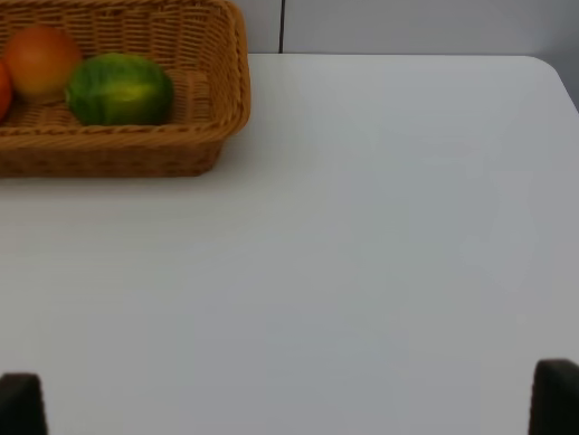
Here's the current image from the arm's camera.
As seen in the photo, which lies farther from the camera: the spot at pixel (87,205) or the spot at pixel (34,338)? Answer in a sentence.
My answer is the spot at pixel (87,205).
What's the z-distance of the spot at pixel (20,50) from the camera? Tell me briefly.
About 558 mm.
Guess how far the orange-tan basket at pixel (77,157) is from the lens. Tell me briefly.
503 mm from the camera.
